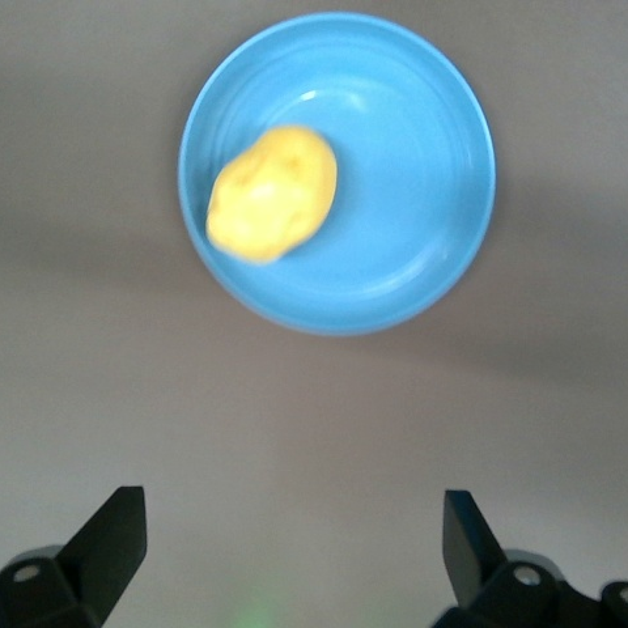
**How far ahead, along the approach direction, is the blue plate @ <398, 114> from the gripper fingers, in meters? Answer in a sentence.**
Along where the gripper points, the separation between its tips and the blue plate @ <398, 114> is 0.168 meters.

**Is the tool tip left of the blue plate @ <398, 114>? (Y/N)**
Y

